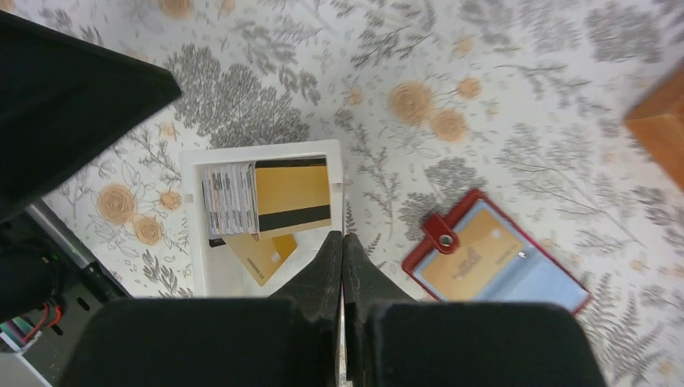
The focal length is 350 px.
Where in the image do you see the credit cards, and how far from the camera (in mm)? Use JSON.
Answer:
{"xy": [294, 193], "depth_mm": 273}

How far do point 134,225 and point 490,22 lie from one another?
38.9 centimetres

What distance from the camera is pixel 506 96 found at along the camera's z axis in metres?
0.318

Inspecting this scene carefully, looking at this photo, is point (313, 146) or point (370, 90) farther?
point (370, 90)

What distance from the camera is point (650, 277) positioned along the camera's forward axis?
33.0cm

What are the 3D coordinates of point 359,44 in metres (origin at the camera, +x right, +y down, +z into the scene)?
(0.013, -0.140, 0.319)

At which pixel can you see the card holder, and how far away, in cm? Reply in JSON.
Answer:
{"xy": [492, 263], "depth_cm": 32.3}

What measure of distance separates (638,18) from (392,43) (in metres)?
0.219

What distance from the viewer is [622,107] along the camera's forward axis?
1.034 ft

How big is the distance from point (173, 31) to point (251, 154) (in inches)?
6.71

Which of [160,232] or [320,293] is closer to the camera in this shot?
[320,293]

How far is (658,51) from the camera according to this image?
30.9cm

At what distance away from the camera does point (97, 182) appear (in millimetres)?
341

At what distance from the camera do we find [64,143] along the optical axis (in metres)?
0.122

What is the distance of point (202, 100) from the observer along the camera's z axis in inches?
12.96

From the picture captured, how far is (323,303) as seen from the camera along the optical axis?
75 mm

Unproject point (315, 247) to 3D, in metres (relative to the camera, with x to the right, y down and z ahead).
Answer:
(-0.029, 0.048, 0.339)

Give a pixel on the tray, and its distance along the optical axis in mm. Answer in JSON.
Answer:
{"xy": [265, 151], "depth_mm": 254}

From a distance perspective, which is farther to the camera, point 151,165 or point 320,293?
point 151,165

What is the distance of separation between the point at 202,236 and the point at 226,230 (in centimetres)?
1.8
